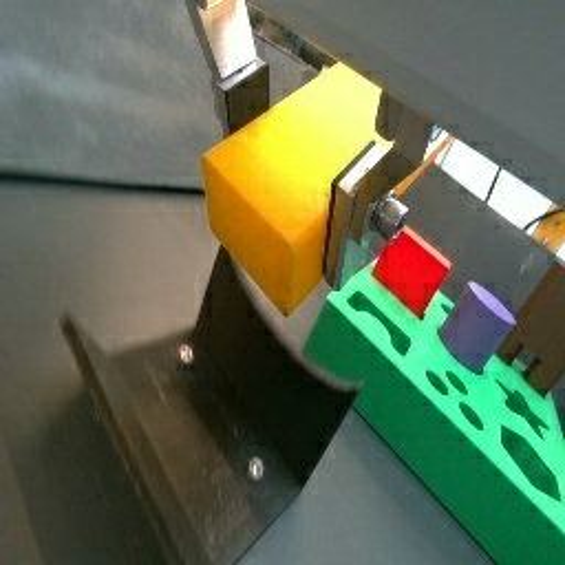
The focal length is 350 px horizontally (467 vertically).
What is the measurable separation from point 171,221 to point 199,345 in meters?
0.15

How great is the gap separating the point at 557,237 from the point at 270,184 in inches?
23.12

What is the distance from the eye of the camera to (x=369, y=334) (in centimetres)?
29.2

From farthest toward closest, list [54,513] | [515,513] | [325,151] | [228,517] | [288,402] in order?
[515,513], [288,402], [228,517], [54,513], [325,151]

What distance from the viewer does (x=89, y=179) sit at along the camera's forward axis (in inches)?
13.17

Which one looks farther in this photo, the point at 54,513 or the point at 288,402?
the point at 288,402

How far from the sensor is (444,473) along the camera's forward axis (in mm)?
271

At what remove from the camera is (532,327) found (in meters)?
0.38

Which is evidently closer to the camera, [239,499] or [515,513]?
[239,499]

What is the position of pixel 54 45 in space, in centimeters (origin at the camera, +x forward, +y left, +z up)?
(32.2, 20.9, 16.8)

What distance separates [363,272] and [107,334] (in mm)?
259

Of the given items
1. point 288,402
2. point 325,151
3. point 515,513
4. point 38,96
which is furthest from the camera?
point 38,96

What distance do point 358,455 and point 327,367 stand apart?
0.06 meters

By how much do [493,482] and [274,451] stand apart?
167mm

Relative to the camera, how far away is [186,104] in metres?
0.43

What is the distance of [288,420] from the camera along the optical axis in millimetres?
218

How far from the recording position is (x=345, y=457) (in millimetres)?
260

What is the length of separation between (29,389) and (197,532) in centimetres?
10.8

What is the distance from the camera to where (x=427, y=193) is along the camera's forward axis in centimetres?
57.2

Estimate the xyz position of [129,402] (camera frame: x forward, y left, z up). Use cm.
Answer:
(19.7, 8.4, -5.2)

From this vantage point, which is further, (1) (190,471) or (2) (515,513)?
(2) (515,513)

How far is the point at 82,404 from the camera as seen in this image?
19.4 centimetres

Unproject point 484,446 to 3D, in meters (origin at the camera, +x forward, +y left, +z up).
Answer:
(0.258, -0.158, -0.093)
